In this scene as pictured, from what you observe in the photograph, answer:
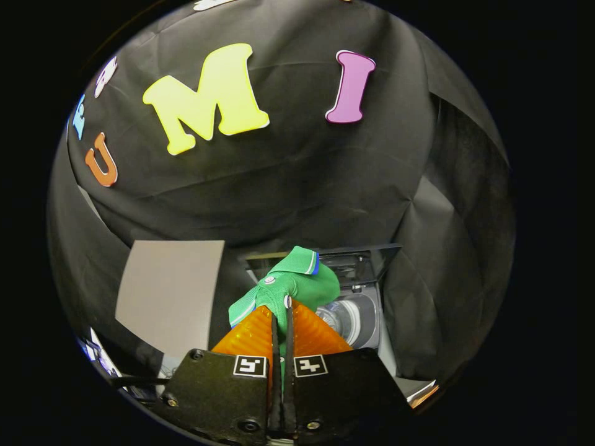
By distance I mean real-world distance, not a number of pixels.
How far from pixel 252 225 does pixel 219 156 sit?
0.382m

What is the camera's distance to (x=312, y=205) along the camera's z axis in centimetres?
78.4

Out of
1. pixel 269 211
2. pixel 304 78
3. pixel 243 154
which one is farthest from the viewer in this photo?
pixel 269 211

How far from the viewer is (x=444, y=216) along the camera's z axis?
57.1cm

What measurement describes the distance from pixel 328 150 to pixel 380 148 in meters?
0.178

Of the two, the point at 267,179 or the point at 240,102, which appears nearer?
the point at 240,102

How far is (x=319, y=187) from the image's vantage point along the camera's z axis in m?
0.711

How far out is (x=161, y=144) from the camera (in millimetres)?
492

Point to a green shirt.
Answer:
(289, 286)

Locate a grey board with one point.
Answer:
[169, 294]

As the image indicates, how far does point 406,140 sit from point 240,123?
51.7 centimetres

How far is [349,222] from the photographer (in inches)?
33.97

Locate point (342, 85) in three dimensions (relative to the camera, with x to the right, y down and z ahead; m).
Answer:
(0.126, -0.416, 0.389)

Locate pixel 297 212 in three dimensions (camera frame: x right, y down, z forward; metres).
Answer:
(-0.001, -0.047, 0.807)

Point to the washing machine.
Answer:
[357,313]

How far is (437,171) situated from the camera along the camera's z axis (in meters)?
0.560

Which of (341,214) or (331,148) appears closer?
(331,148)

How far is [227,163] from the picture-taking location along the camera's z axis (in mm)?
591

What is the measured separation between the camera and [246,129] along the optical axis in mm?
491

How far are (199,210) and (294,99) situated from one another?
60.1 cm
